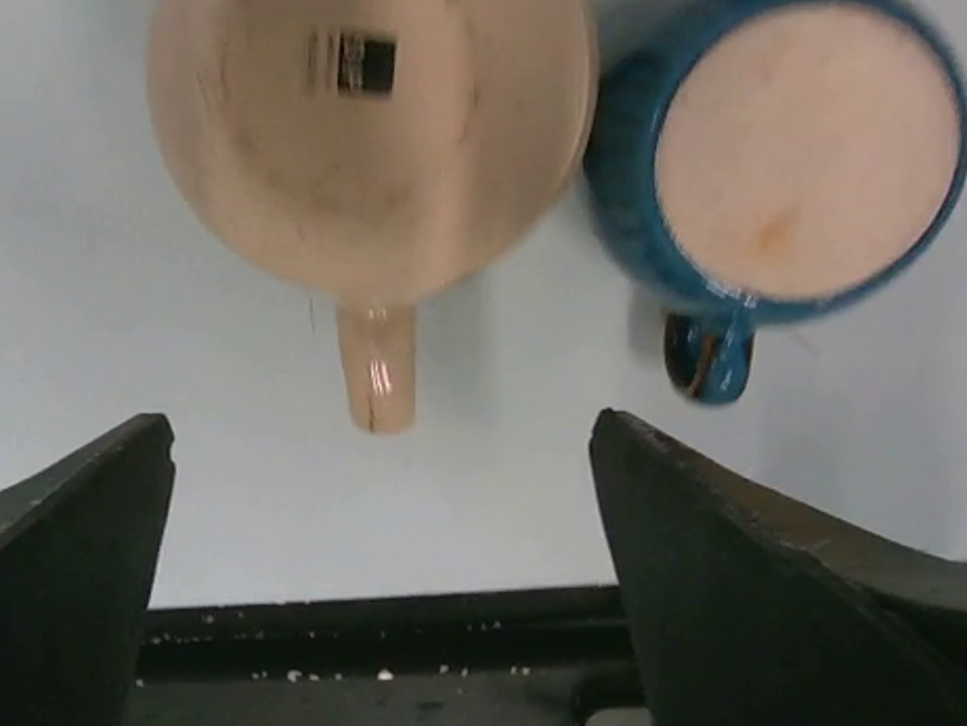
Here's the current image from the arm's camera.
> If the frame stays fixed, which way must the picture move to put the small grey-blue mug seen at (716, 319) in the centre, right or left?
left
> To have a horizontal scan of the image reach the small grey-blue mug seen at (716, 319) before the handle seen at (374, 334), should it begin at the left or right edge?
right
